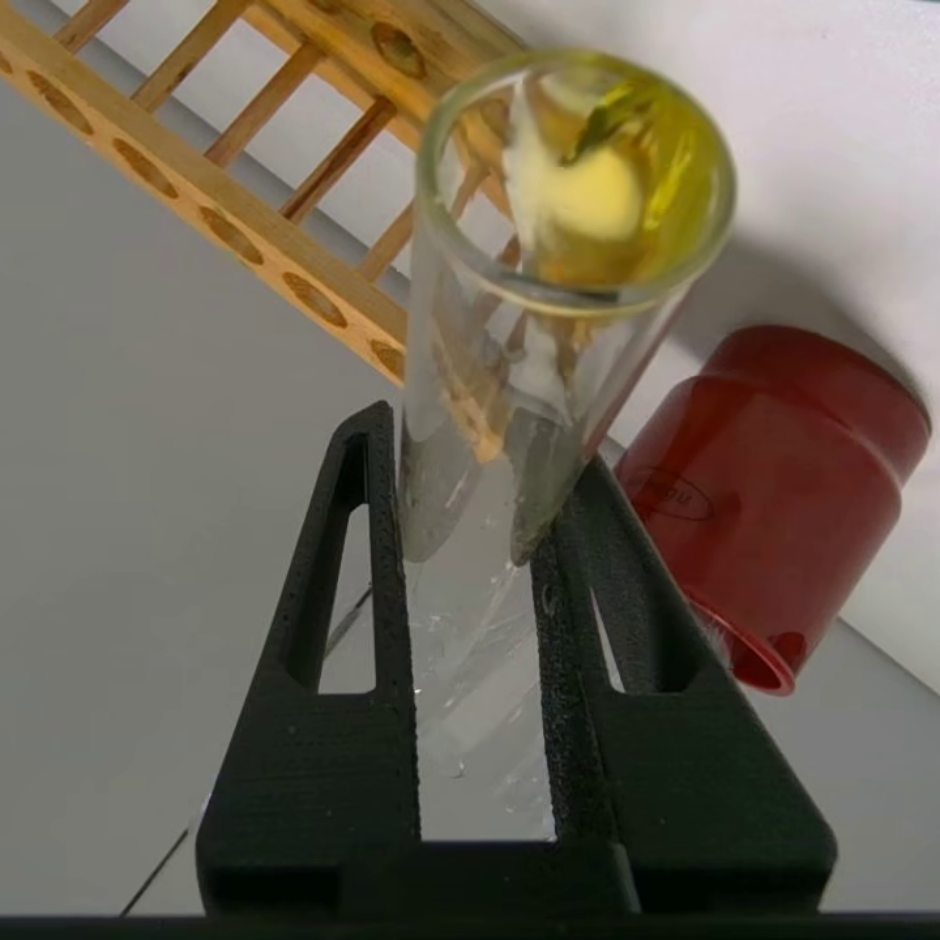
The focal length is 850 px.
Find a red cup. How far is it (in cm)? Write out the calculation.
Location: (777, 452)
Edges: (647, 424), (869, 560)
Size in pixels = sqrt((869 - 647)^2 + (560 - 424)^2) = 260 px
Actual size ≈ 7.4 cm
Depth = focal length * actual size / size in pixels = 850 * 7.4 / 260 = 24.2 cm
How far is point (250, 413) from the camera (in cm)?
43.0
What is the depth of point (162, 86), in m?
0.257
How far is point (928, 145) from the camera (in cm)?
17.2
